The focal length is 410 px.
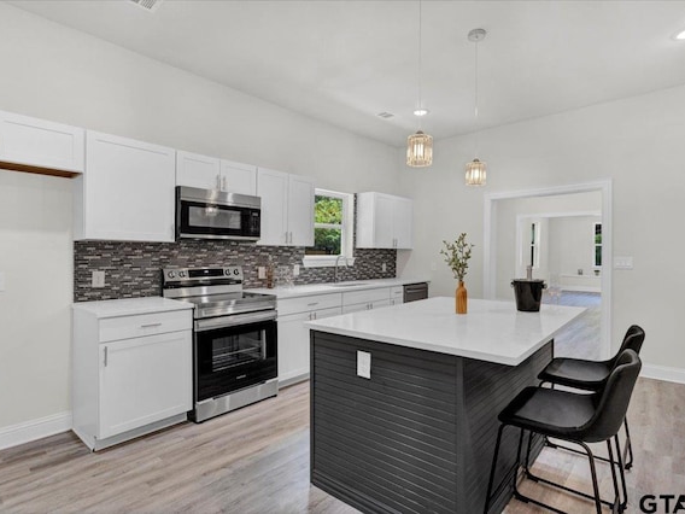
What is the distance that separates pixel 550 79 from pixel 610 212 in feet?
5.43

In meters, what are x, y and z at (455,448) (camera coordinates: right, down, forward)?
(0.48, 0.82, 1.73)

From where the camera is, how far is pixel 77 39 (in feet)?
10.2

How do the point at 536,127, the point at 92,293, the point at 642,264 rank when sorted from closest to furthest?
1. the point at 92,293
2. the point at 642,264
3. the point at 536,127

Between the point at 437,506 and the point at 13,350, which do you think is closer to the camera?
the point at 437,506

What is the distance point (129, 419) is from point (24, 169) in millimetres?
1838

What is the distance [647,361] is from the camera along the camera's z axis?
13.7 ft

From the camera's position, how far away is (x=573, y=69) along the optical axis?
365 cm

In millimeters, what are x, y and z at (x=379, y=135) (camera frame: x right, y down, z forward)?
(521, -1703, 5705)

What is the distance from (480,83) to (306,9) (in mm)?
1983

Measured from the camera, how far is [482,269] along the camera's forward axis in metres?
5.47

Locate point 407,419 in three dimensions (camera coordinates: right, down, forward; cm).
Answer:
(30, 76, 189)

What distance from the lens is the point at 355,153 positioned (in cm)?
562

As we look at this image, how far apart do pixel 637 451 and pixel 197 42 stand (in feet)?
14.2

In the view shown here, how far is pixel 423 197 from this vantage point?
6.13 meters

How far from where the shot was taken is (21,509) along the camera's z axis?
6.98 ft

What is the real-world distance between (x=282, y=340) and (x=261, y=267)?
3.04ft

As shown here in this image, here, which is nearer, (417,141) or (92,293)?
(417,141)

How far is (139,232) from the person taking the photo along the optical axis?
3137 mm

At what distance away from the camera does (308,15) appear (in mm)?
2889

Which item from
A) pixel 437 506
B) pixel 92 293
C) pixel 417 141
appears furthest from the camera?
pixel 92 293

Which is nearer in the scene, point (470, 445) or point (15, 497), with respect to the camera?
point (470, 445)

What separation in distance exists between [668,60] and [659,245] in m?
1.77
